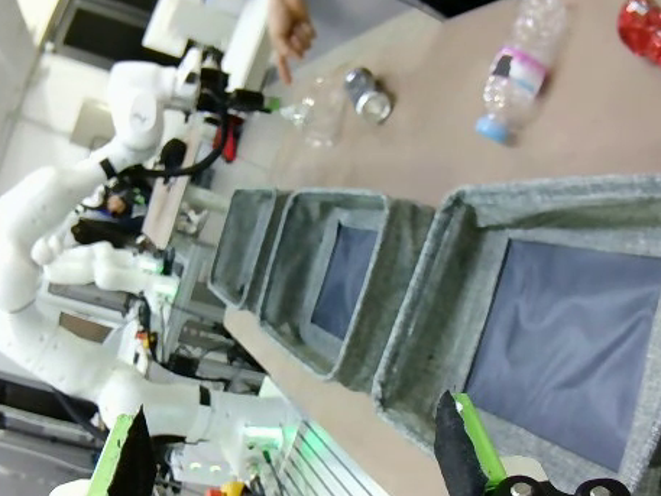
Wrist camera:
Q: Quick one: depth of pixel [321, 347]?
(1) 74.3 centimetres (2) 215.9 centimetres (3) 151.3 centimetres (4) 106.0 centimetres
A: 1
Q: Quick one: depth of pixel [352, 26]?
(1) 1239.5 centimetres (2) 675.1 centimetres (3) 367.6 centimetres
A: 3
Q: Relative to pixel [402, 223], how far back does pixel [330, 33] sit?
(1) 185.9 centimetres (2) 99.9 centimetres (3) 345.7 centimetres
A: 3
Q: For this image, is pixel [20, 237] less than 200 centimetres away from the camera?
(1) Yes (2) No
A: 1
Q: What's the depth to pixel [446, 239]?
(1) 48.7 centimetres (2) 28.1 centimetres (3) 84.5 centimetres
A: 1
